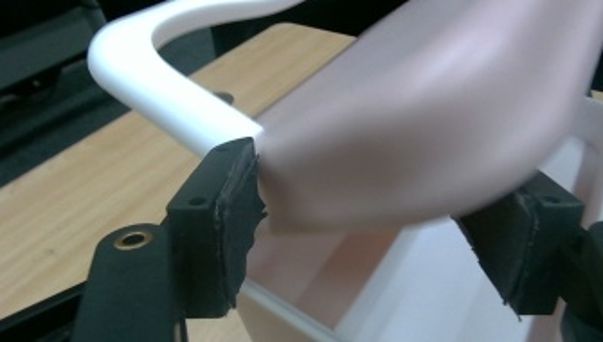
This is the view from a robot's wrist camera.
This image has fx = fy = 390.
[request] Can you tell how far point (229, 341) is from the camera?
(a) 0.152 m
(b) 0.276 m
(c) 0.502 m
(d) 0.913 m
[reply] (b)
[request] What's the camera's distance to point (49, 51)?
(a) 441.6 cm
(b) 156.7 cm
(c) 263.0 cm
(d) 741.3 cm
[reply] (b)
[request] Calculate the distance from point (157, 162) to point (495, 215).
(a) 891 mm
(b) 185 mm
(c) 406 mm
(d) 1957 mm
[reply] (c)
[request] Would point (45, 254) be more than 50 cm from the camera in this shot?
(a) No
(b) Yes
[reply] (a)
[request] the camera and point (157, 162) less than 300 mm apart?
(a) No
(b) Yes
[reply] (a)
